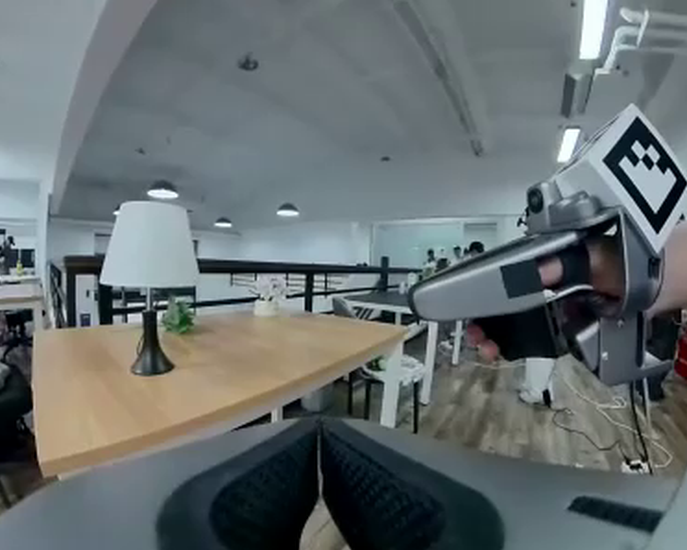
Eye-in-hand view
Which of these two is further from the camera: the point at column 338, row 196, the point at column 340, row 395?
=> point at column 338, row 196
Let me know the depth of the point at column 383, row 200. Use feet. Digits only.
=> 21.1
In the actual world, the point at column 340, row 395 is how far from the point at column 338, row 196 in feet? Digits only.
=> 17.8
In the actual world, the point at column 451, row 421 is how far from the point at column 431, row 181 in feet? Digits only.
=> 18.1
Please report the distance between the lens and the point at column 294, row 194. Use feet. Digits only.
=> 22.7
How much more depth does the point at column 152, row 80 have than the point at column 451, row 421 in feet? Digits only.
=> 3.9
Roughly how far is the point at column 383, row 200 from the point at column 294, row 194 in the actual scene in feet? Digits only.
=> 7.3
